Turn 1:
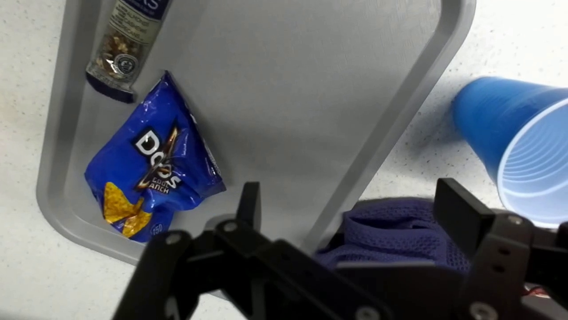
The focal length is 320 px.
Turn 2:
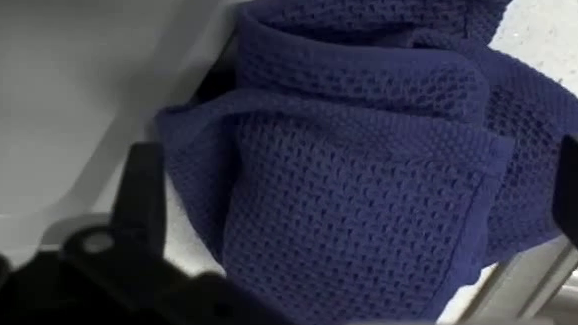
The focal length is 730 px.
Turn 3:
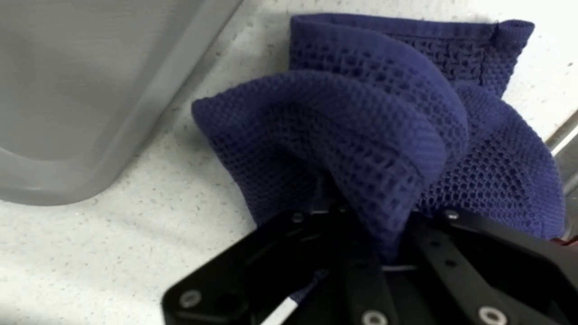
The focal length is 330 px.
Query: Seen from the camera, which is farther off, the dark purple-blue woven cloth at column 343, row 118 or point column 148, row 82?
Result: point column 148, row 82
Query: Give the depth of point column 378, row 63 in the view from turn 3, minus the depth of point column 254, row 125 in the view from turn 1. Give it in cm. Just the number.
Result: -19.3
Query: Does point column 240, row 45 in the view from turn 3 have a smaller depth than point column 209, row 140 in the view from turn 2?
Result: Yes.
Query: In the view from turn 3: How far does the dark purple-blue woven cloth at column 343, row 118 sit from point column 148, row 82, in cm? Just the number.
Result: 10.4
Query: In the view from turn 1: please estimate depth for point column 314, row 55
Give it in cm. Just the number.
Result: 28.6
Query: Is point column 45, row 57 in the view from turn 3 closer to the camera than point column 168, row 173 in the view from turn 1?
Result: Yes.
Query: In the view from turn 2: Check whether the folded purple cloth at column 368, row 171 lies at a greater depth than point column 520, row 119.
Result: No.
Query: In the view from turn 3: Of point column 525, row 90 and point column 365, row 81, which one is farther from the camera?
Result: point column 525, row 90
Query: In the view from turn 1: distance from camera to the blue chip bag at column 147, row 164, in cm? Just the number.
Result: 28.6
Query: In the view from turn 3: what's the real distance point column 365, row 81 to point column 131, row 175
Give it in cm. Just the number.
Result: 14.6
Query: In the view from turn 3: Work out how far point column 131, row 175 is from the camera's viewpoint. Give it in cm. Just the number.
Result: 19.3
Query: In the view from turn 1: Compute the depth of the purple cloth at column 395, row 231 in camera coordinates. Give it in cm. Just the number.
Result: 31.7
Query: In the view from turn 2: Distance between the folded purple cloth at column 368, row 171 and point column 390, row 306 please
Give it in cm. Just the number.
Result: 5.5
